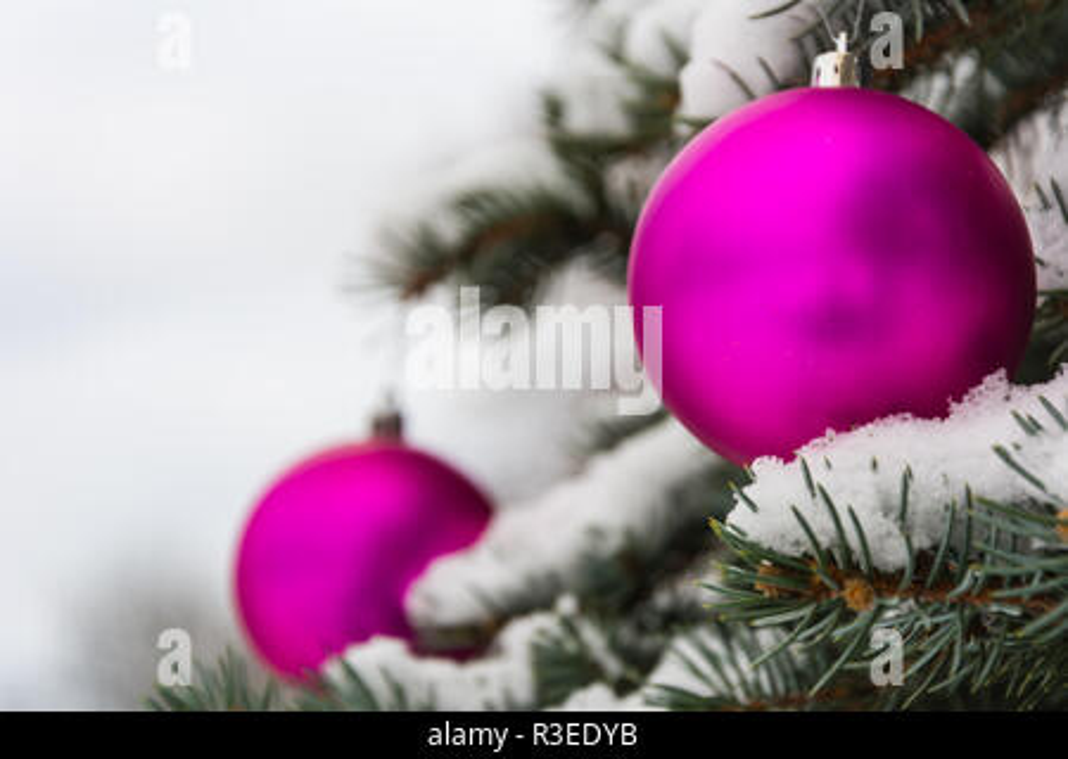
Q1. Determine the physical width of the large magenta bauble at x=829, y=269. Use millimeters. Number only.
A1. 73

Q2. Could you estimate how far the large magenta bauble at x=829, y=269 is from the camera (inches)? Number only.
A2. 11.9

